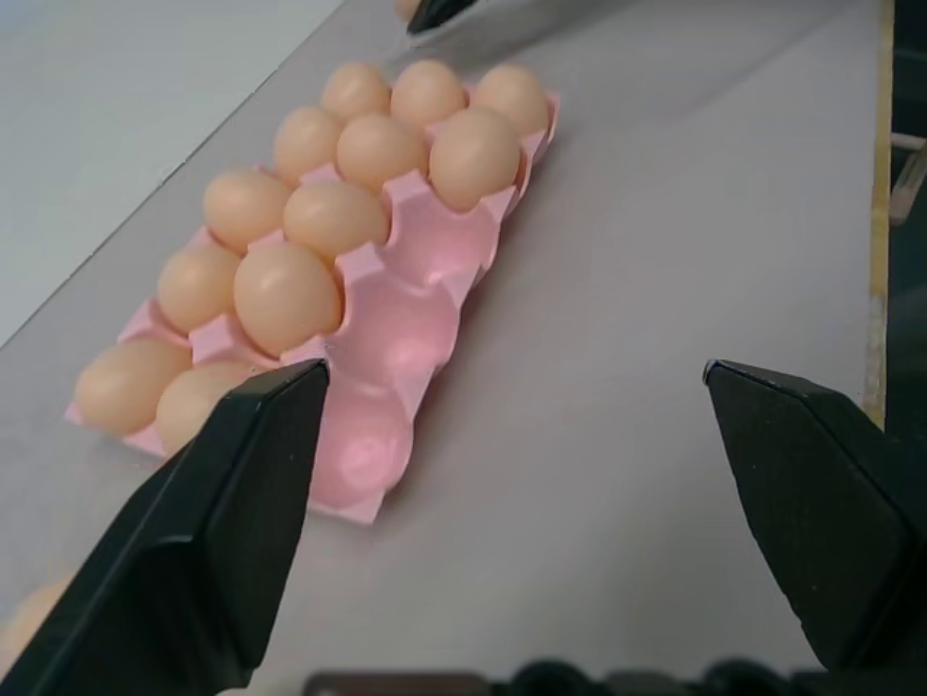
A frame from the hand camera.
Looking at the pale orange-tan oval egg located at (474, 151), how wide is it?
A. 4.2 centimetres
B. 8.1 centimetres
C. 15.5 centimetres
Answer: A
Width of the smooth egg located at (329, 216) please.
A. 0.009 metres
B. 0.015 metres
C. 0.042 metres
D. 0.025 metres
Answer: C
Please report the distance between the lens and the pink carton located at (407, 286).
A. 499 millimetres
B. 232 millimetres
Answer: B
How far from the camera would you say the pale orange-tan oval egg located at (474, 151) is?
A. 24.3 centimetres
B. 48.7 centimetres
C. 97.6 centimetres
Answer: A
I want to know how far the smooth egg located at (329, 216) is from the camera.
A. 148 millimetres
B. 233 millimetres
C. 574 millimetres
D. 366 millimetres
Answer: B
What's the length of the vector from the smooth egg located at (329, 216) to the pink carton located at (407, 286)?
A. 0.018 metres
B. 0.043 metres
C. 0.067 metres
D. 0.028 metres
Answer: B
